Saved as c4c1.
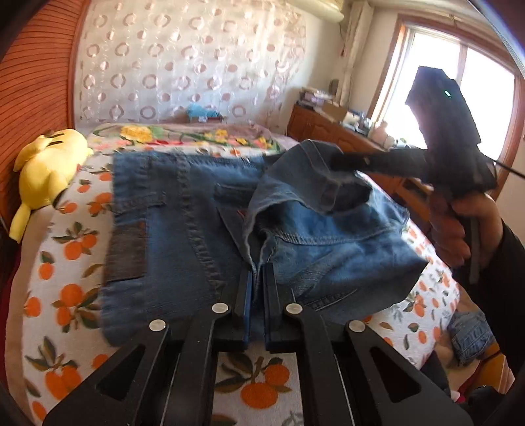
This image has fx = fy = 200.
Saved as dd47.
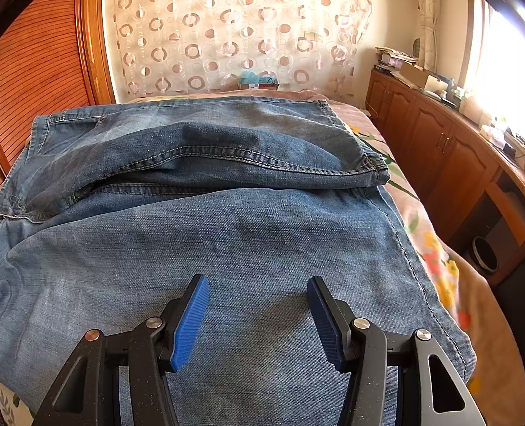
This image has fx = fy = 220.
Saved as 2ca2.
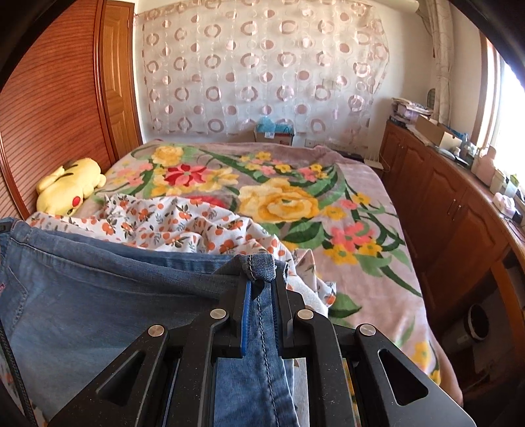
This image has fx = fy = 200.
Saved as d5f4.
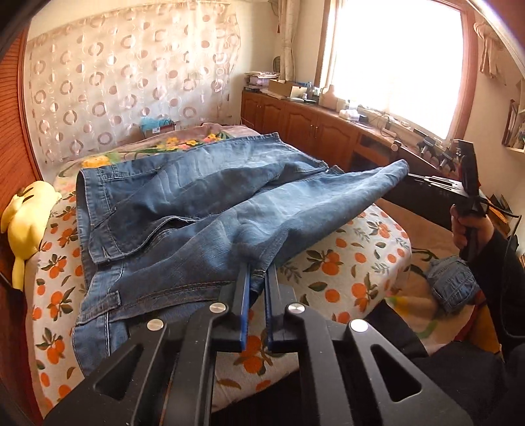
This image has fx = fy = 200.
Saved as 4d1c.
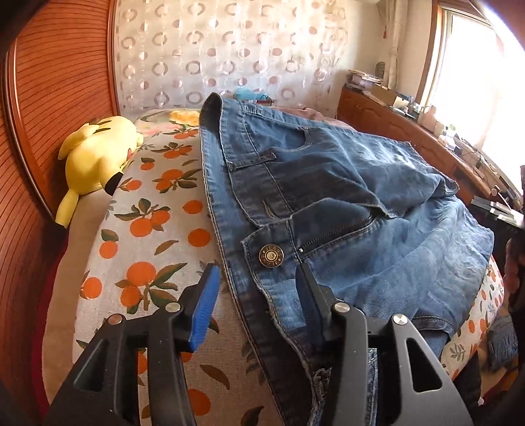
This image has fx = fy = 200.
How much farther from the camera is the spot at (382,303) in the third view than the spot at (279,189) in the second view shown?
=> 0.23 m
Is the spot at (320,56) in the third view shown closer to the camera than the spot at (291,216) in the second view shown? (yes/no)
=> no
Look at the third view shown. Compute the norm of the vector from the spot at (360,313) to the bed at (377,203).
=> around 0.51 m
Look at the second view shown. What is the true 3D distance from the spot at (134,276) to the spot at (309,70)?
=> around 1.94 m
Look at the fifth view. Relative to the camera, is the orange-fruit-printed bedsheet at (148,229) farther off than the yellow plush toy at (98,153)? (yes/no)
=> no
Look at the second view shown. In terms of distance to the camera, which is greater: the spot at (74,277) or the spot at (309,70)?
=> the spot at (309,70)
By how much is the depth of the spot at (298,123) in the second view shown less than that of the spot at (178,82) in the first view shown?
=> 1.18 m
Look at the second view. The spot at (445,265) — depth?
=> around 0.38 m
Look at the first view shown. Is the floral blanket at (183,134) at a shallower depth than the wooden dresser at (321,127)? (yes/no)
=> yes
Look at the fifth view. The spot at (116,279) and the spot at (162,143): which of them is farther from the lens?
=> the spot at (162,143)
